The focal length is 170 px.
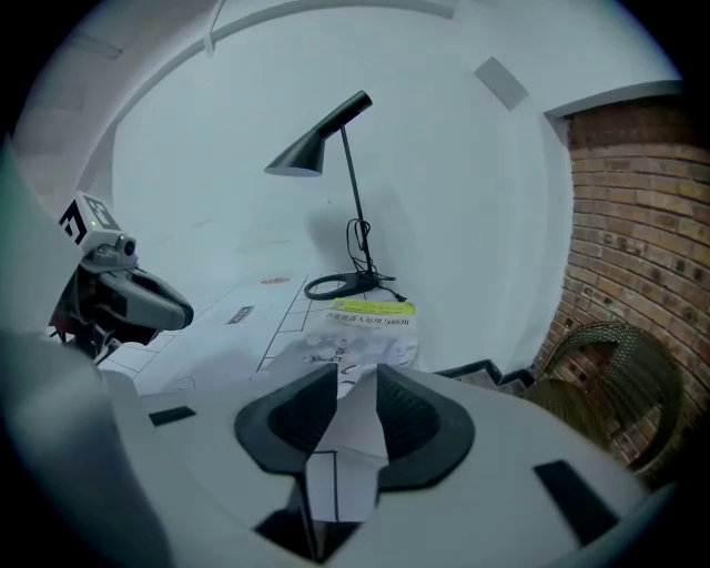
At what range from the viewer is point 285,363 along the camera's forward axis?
21.0 centimetres

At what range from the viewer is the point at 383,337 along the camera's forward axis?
0.781 ft

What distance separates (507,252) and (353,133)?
831 millimetres

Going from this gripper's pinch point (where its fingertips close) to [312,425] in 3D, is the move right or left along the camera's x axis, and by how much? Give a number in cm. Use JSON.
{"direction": "left", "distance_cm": 1.7}

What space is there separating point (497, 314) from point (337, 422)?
0.97 m

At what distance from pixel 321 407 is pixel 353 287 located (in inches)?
14.04

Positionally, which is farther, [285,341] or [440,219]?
[440,219]

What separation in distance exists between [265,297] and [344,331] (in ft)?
1.06

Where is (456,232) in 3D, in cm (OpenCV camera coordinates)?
(39.9, -19.9, 60.4)

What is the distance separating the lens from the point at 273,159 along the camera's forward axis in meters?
0.50

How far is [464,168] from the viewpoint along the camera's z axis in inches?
20.41

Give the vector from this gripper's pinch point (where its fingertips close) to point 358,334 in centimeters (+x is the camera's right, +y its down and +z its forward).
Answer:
(1.0, 2.9, 14.7)

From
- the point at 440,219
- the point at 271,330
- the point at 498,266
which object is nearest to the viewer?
the point at 271,330

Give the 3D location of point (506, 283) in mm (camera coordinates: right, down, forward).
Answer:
(749, 8, 679)

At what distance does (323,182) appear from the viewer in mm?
537

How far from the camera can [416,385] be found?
7.5 centimetres

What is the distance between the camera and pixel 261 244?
600mm

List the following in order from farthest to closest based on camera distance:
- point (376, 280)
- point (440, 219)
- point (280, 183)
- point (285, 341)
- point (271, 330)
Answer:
1. point (440, 219)
2. point (280, 183)
3. point (376, 280)
4. point (271, 330)
5. point (285, 341)

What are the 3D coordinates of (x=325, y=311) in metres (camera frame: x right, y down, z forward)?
(-0.064, 0.059, 0.333)

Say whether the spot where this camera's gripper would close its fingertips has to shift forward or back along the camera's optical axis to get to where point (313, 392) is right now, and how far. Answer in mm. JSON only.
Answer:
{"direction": "back", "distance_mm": 29}

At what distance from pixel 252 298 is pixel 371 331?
40.4cm

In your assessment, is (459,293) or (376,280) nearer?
(376,280)

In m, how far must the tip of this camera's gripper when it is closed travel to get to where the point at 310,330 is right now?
0.19

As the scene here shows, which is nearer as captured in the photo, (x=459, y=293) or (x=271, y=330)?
(x=271, y=330)

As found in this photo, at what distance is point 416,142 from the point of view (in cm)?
49.1

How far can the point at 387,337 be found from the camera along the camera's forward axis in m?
0.24

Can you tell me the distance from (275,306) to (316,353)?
24.1cm
